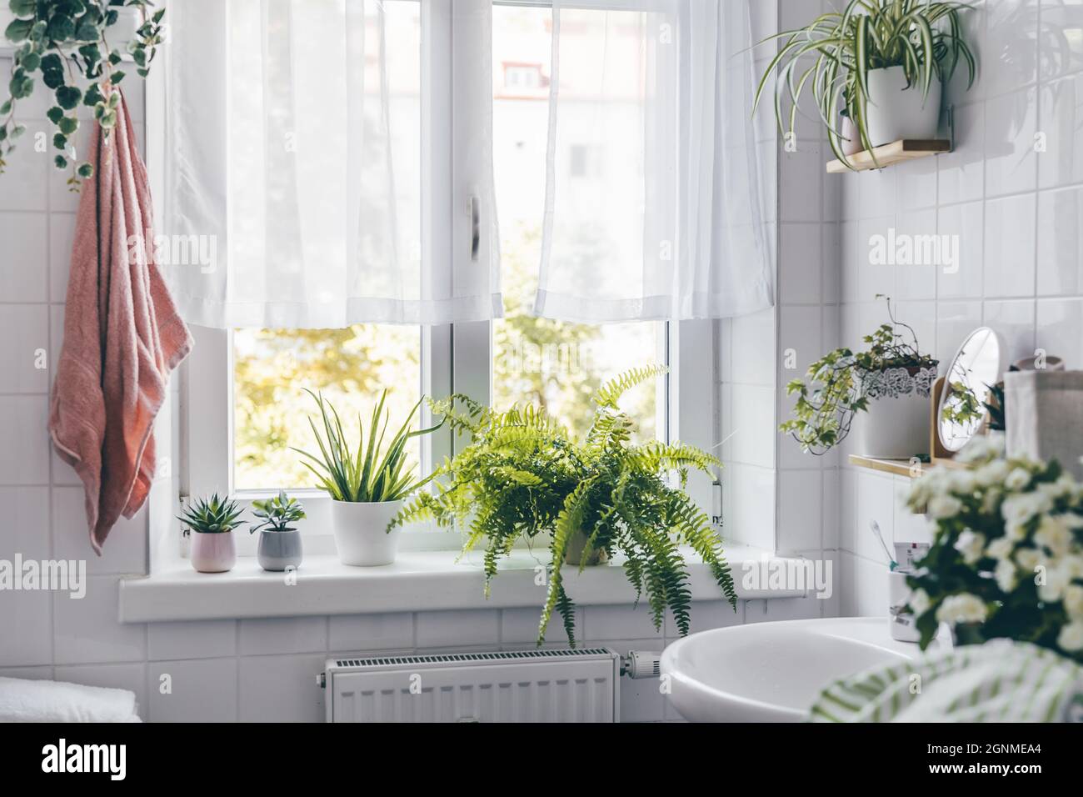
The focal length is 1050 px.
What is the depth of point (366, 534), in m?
1.999
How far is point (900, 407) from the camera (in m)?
1.823
